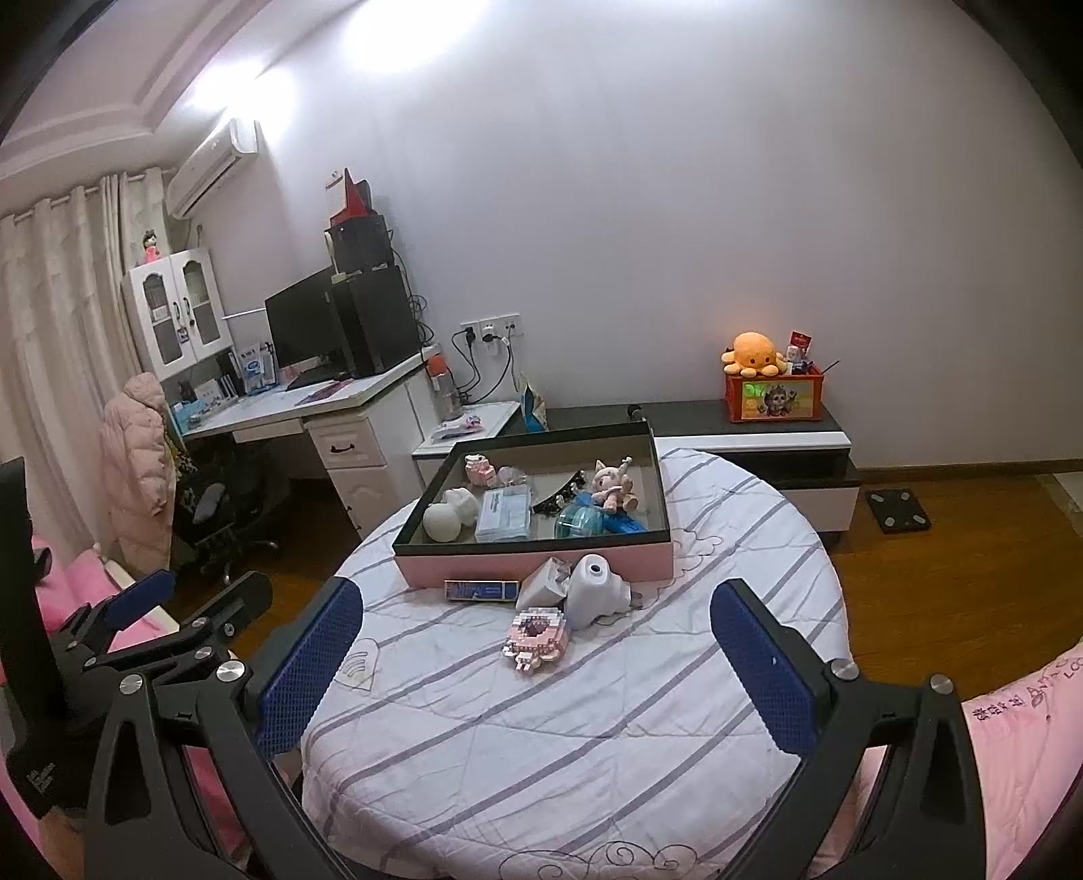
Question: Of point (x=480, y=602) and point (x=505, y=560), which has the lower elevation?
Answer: point (x=480, y=602)

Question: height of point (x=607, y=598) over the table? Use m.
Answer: 0.024 m

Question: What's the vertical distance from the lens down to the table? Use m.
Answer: 0.295 m

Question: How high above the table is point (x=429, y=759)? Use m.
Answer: 0.000 m

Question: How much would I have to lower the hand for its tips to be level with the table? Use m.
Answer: 0.201 m

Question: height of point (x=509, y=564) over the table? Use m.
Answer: 0.028 m

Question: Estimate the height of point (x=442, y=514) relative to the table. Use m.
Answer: 0.039 m

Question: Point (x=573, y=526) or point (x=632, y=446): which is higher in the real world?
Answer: point (x=573, y=526)

